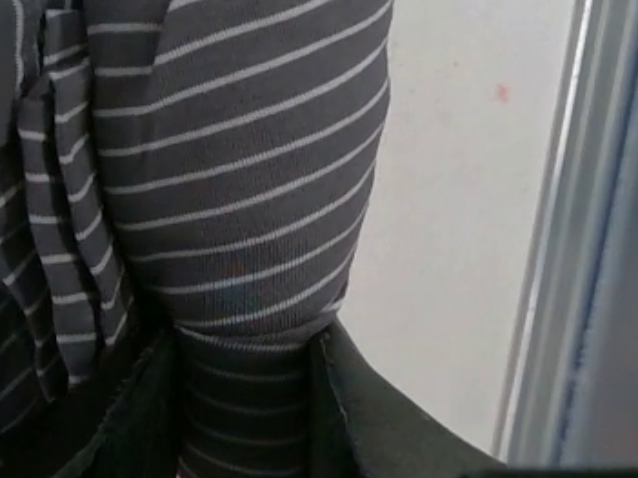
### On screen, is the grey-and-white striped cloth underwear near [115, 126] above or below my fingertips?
Above

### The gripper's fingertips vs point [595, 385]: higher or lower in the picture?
Higher

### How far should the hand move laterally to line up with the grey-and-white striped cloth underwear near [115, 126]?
Left by 0.018 m

